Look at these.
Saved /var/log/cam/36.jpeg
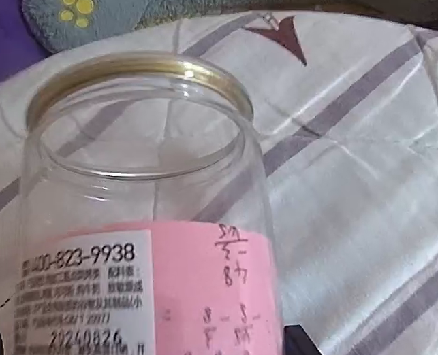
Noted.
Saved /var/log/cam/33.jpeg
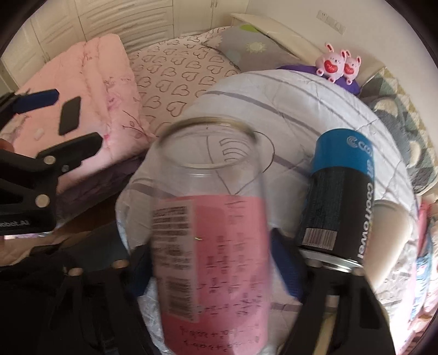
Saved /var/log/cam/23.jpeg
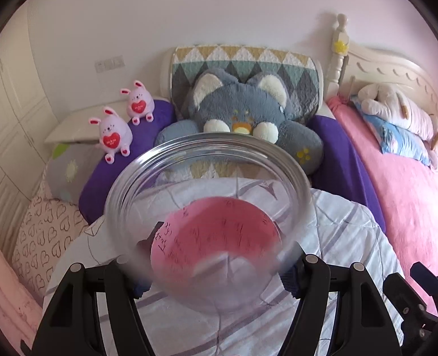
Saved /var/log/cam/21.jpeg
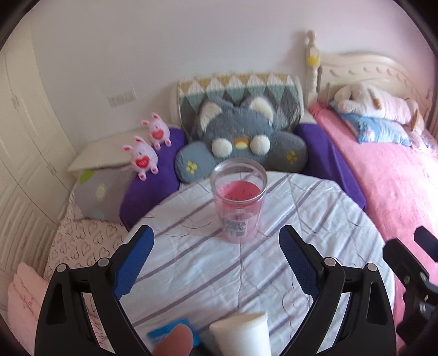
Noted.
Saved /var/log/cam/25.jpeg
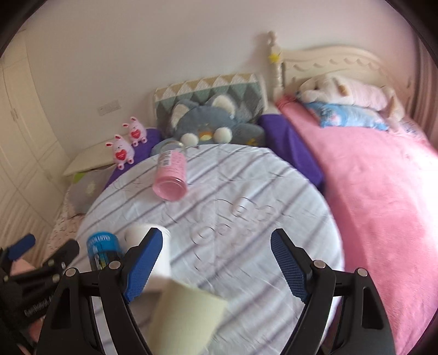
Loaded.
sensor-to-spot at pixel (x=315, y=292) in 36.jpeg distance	5 inches
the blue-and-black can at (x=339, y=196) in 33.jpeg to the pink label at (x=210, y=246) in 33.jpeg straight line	4 inches
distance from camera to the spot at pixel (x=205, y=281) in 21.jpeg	9 inches
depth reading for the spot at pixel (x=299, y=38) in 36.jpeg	7 inches
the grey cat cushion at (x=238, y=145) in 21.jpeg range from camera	30 inches
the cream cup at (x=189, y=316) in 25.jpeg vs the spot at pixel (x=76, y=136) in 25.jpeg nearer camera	the cream cup at (x=189, y=316) in 25.jpeg
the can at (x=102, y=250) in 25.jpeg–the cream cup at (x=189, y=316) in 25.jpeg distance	7 inches
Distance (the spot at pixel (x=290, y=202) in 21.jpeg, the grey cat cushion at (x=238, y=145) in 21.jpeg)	20 inches
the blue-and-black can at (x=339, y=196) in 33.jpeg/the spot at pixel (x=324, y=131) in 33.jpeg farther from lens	the spot at pixel (x=324, y=131) in 33.jpeg
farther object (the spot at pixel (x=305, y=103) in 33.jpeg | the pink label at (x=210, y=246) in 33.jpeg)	the spot at pixel (x=305, y=103) in 33.jpeg
